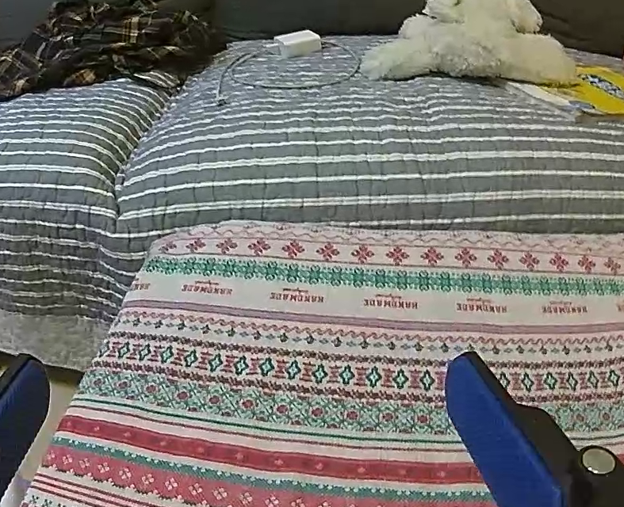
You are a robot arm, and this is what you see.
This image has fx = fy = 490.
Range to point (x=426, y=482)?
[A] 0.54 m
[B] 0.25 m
B
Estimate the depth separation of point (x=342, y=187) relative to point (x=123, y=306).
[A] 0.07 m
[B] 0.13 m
A
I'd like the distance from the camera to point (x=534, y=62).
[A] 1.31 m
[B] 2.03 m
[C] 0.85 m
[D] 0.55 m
D
